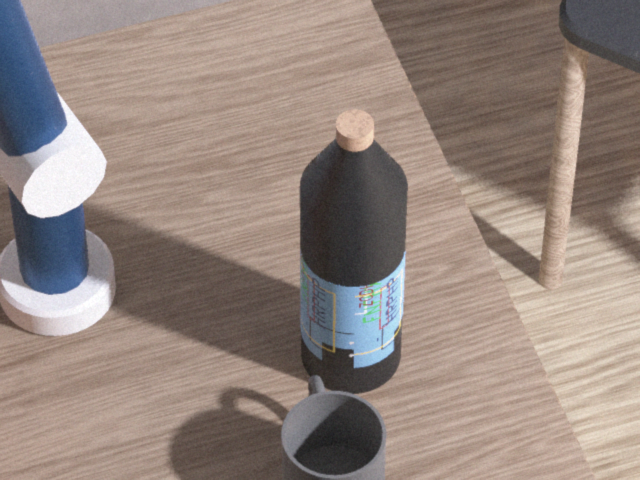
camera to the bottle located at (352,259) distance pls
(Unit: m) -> 2.23
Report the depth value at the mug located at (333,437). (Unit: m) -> 2.33
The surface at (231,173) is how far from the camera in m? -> 2.53
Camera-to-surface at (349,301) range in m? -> 2.27
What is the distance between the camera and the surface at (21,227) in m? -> 2.34
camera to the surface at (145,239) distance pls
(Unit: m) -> 2.48
